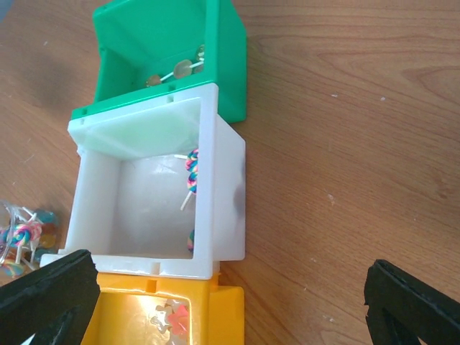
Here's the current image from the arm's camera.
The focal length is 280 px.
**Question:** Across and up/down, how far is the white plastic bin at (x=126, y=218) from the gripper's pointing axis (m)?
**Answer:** left 0.108 m / down 0.093 m

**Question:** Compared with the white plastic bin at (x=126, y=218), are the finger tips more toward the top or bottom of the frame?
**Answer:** bottom

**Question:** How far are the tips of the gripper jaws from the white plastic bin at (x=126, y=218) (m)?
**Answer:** 0.215 m

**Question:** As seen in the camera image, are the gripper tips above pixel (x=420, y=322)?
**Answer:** yes

